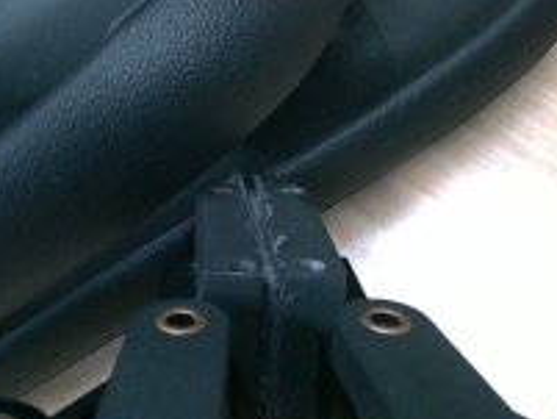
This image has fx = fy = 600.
Query: Is the separation between the spot at pixel (95, 223) and the camera under 18 cm? True or false?
Result: True
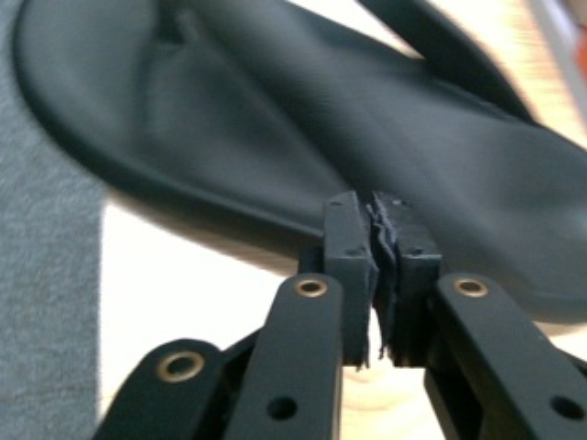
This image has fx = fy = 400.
Query: Is the separation between the black slipper at (413, 118) and the camera under 40 cm? True or false?
Result: True
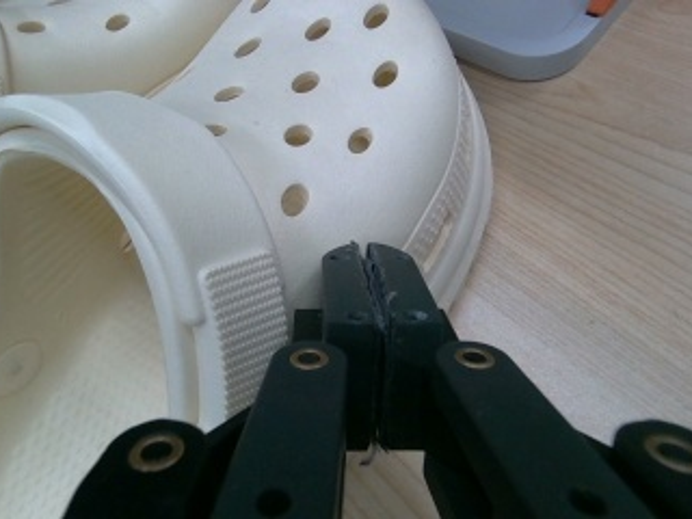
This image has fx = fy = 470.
Query: Is the separation between the spot at pixel (42, 74) and the camera under 6 cm? True or false?
Result: False
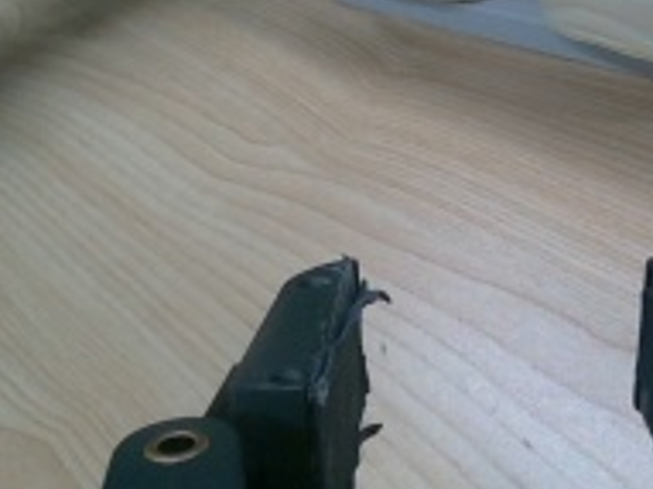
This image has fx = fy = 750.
Query: Is the separation between the spot at pixel (548, 94) and the camera under 50 cm? True or false?
Result: True
